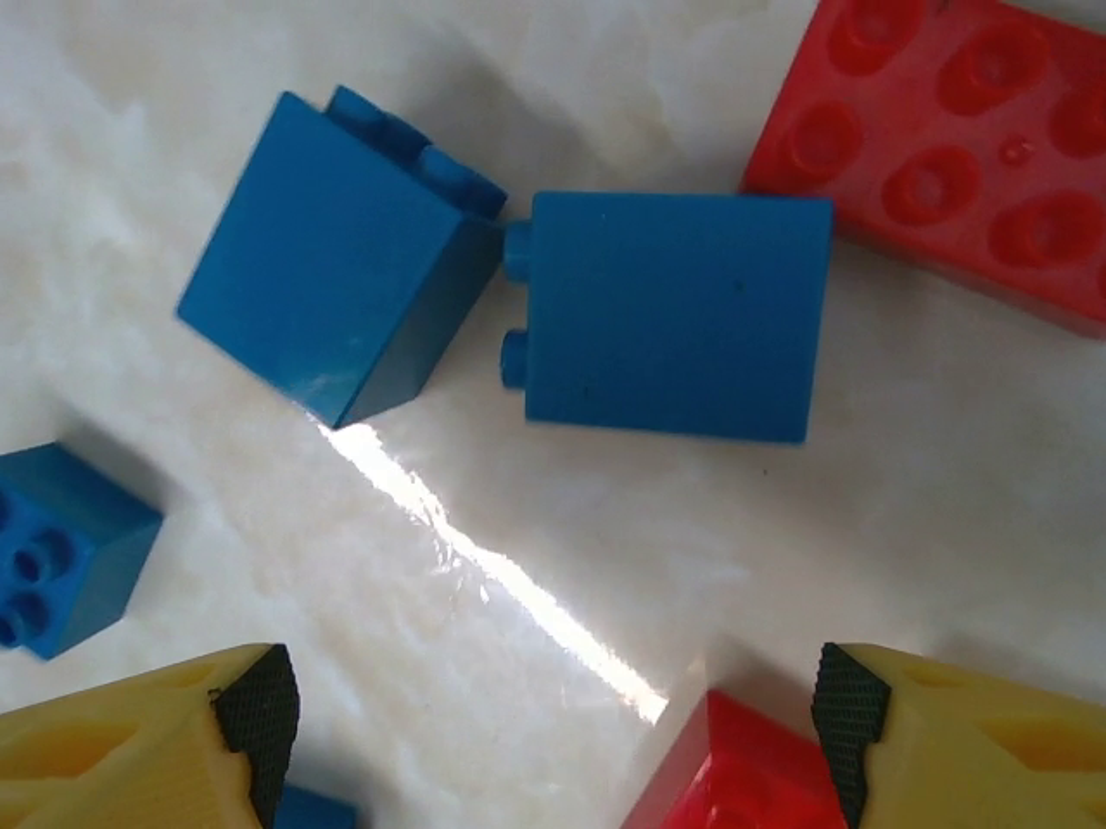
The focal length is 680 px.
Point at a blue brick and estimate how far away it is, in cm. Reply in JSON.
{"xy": [355, 249], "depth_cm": 9.6}
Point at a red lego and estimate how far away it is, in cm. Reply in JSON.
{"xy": [946, 120], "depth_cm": 9.0}
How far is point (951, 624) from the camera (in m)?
0.12
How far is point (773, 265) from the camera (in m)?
0.09
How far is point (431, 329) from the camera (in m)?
0.11
